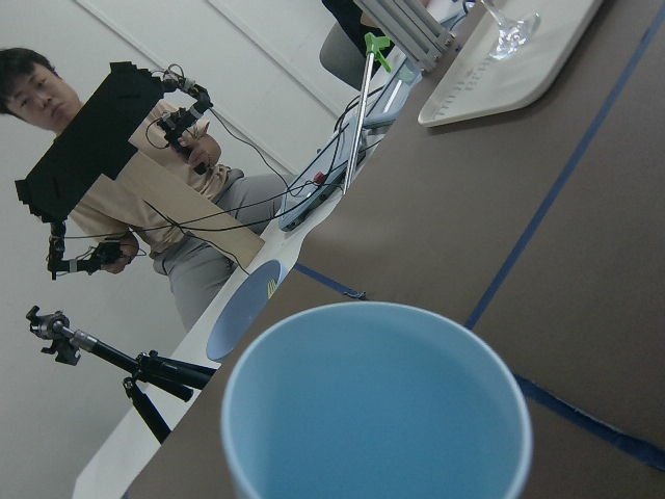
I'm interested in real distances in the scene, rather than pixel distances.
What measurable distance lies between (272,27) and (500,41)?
2.23 metres

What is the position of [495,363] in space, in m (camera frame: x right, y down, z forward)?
(0.058, 0.039, 0.172)

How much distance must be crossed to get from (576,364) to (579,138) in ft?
0.67

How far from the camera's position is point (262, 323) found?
0.68 meters

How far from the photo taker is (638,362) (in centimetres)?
24.7

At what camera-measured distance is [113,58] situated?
7.420ft

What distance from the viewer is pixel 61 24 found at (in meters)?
2.17

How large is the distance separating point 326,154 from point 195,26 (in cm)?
159.7

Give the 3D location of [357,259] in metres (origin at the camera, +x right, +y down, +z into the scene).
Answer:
(0.030, 0.008, 0.570)

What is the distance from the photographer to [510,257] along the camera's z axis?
369mm

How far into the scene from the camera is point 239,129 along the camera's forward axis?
8.299 ft

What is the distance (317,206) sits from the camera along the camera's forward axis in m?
1.14

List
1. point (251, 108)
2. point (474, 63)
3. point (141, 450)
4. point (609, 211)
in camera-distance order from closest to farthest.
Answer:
1. point (609, 211)
2. point (474, 63)
3. point (141, 450)
4. point (251, 108)

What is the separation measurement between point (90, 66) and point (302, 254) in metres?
2.05

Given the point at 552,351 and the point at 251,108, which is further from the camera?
the point at 251,108

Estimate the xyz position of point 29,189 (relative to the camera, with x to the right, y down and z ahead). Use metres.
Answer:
(-0.686, -0.141, 1.090)

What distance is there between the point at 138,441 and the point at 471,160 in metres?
0.99

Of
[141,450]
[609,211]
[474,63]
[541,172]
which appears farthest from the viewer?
[141,450]

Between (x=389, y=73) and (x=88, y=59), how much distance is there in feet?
5.26

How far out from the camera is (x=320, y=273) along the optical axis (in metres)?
0.63

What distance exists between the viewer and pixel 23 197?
1096 millimetres

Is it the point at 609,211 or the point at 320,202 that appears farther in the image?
the point at 320,202
